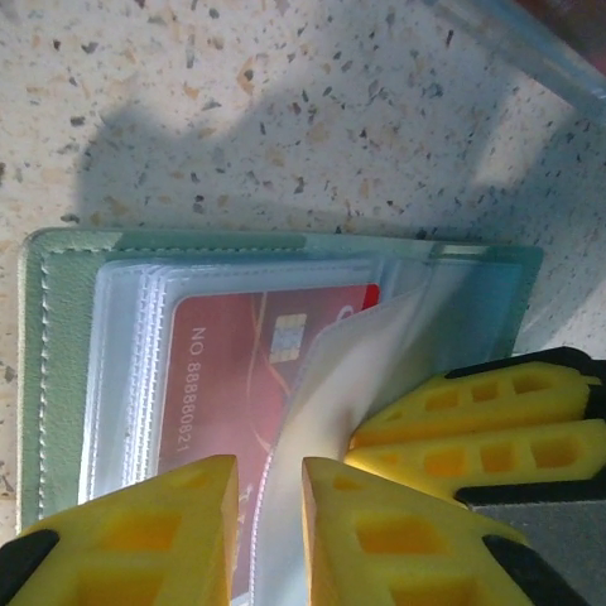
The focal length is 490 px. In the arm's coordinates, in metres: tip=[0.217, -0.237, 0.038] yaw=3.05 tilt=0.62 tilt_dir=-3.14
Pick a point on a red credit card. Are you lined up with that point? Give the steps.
Red credit card: pixel (239, 346)
Going straight down, the gripper lands at: (222, 434)
Error right in the picture: about 0.005 m
Error up in the picture: about 0.020 m
Picture right, in the arm's axes = (cos(yaw), sin(yaw)) = (cos(3.05), sin(3.05)) = (-0.996, 0.091)
Picture up, in the arm's axes = (-sin(yaw), cos(yaw)) = (-0.091, -0.996)
Move = error right * picture right + error up * picture up = 0.005 * (-0.996, 0.091) + 0.020 * (-0.091, -0.996) = (-0.007, -0.019) m
New position = tip + move = (0.217, -0.237) + (-0.007, -0.019) = (0.210, -0.256) m
Length of the move = sqrt((-0.007)^2 + (-0.019)^2) = 0.02025 m
Lined up (within 0.02 m)? 0.02025 >= 0.02, so no
